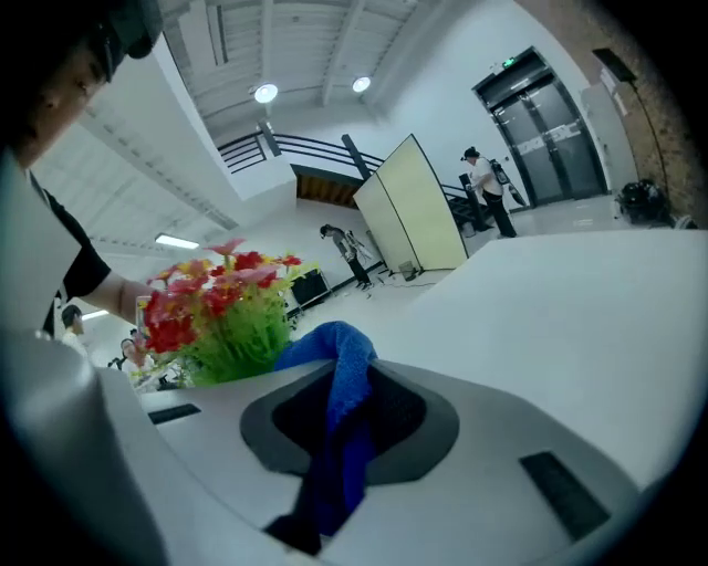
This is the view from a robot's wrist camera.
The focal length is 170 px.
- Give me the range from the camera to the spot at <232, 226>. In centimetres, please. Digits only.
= 333.9
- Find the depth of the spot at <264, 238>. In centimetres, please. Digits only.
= 366.2
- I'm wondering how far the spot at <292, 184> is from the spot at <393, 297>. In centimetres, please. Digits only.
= 274.5
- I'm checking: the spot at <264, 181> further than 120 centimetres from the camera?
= yes
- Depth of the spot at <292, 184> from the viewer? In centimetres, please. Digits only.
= 281.7
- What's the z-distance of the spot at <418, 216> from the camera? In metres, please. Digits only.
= 2.143
